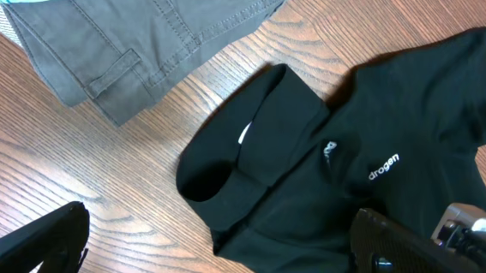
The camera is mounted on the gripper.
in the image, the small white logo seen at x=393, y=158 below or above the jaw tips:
Above.
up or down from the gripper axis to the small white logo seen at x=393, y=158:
Down.
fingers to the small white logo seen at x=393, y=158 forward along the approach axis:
0.222 m.
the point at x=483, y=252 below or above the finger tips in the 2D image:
Below.
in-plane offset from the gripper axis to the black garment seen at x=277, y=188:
Right: 0.060 m; down: 0.129 m.
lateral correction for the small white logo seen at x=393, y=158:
Right.
